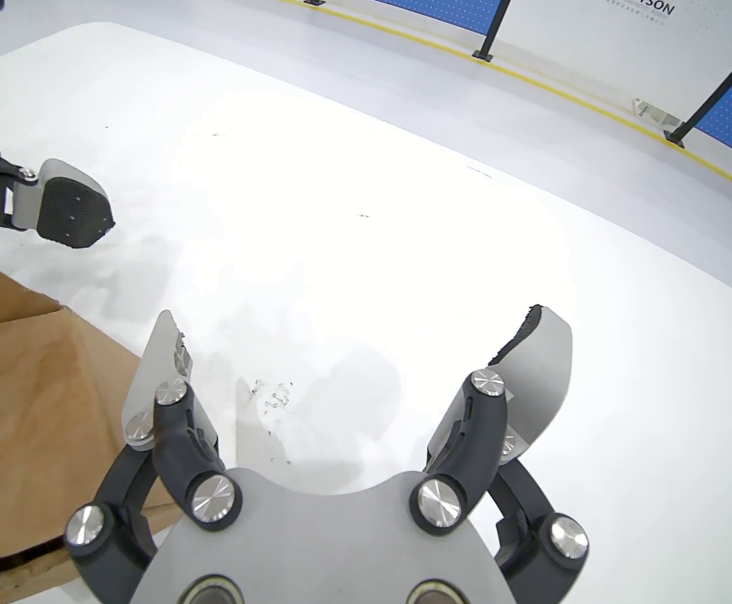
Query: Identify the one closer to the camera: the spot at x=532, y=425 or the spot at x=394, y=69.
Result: the spot at x=532, y=425
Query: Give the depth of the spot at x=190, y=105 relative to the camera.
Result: ~31.3 cm
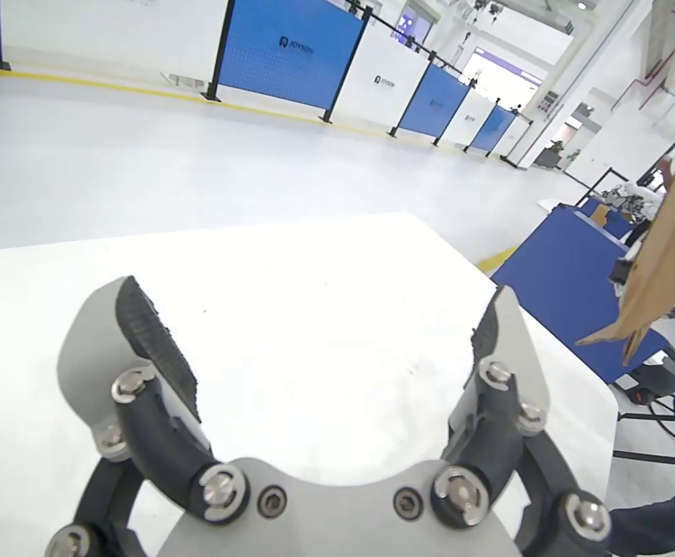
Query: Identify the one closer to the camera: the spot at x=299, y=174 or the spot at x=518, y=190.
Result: the spot at x=299, y=174
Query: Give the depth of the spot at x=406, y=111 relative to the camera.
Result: ~422.3 cm
